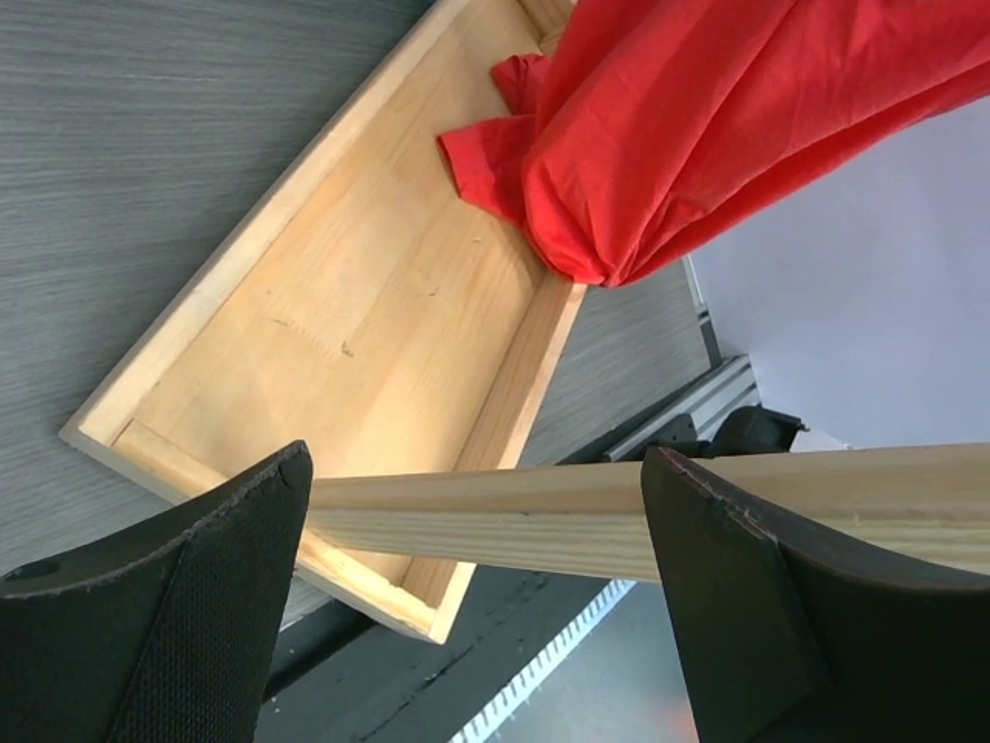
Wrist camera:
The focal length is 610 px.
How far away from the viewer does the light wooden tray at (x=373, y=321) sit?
42.6 centimetres
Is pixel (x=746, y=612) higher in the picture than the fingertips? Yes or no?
no
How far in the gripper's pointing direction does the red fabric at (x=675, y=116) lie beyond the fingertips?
31.7 centimetres
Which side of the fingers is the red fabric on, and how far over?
12.8 centimetres right
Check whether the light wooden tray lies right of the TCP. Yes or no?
no
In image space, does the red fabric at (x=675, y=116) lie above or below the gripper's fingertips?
above
